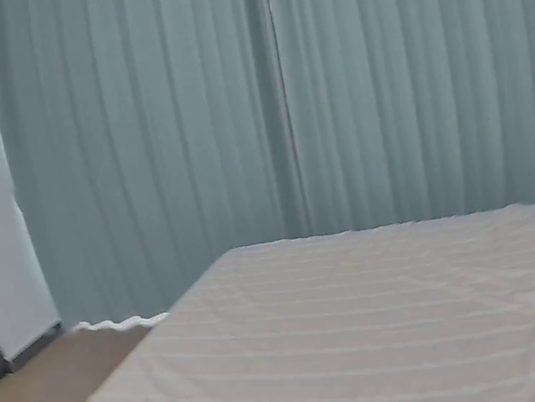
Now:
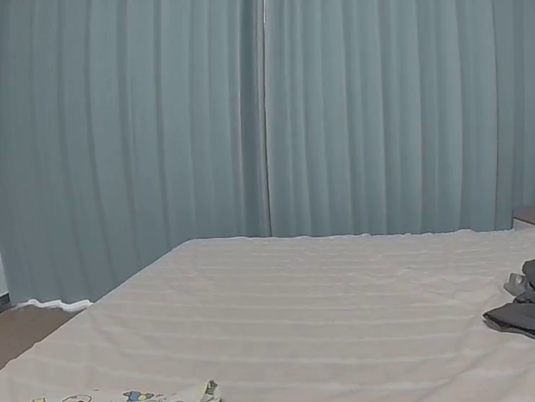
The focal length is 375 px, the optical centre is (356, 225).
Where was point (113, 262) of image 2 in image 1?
[158, 276]
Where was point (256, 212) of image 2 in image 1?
[294, 209]
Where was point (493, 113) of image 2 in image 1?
[528, 73]
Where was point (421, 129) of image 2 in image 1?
[454, 100]
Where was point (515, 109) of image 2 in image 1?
out of view
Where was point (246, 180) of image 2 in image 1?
[278, 178]
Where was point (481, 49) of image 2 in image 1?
[507, 5]
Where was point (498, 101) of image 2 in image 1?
[532, 60]
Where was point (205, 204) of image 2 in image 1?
[241, 207]
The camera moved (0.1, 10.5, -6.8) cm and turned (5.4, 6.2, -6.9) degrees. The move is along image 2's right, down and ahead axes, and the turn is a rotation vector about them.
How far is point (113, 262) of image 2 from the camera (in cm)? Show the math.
Same point in image 1: (158, 276)
Lens distortion: too large to triangulate
Depth by eye ≈ 181.8 cm
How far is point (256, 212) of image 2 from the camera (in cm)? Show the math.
Same point in image 1: (294, 209)
Lens distortion: small
Corrected for the turn = (294, 209) rotated by (-5.4, -6.2, 6.9) degrees = (252, 234)
Shift in y = 234 − 212 = 22 px
Pixels from centre = 234 − 225 = 9 px
Depth = (focal length × move down − pixels from centre × move ahead) ÷ shift = (375 × 10.5 − 9 × (-6.8)) ÷ 22 = (3937.5 − (-61.2)) ÷ 22 = 3998.7 ÷ 22 = 181.8 cm
